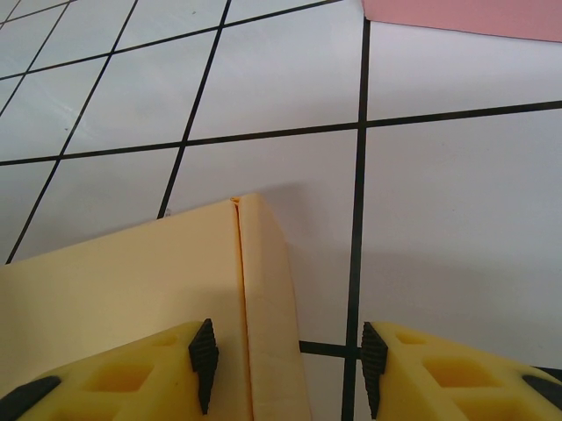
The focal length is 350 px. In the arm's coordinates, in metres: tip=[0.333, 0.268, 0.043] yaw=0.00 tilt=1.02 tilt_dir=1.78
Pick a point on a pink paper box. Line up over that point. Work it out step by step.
Pink paper box: at (533, 19)
Where the gripper would land: (321, 358)
Gap right in the image: about 0.103 m
Gap up in the image: about 0.126 m
Image right, in the arm's axes = (cos(yaw), sin(yaw)) = (cos(0.00), sin(0.00)) = (1.000, 0.000)
Image up, in the arm's axes = (-sin(yaw), cos(yaw)) = (0.000, 1.000)
Move = gap right * image right + gap up * image up = 0.103 * (1.000, 0.000) + 0.126 * (0.000, 1.000) = (0.103, 0.126) m
New position = tip + move = (0.333, 0.268) + (0.103, 0.126) = (0.436, 0.394) m
Distance to move = sqrt(0.103^2 + 0.126^2) = 0.163 m
Already lined up (within 0.02 m)? 0.163 >= 0.02, so no
